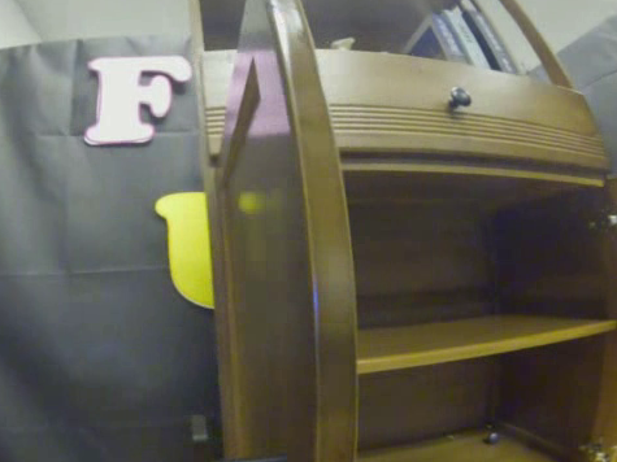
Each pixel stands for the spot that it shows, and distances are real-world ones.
Next, the distance between pixel [395, 79] and pixel [366, 275]. Tell me briefly.
Answer: The distance is about 43.2 cm.
Estimate depth: pixel [395, 79]. Tell me briefly.
Answer: The camera is 48.9 cm from pixel [395, 79].
please estimate depth for pixel [465, 423]
Tell me briefly.
Answer: Looks like 80.4 cm.
Measure how far pixel [111, 406] and pixel [465, 423] are from each other. Tell me briefly.
Answer: My estimate is 84.5 cm.
Depth estimate for pixel [111, 406], please. Tell me briefly.
Answer: It's about 82.3 cm away.
How much more distant from the viewpoint is pixel [487, 406] than pixel [447, 152]? Tell me briefly.
Answer: It's 35.6 cm deeper.
How far does the camera sit from pixel [366, 275]? Tell me briefly.
Answer: About 79.0 cm.
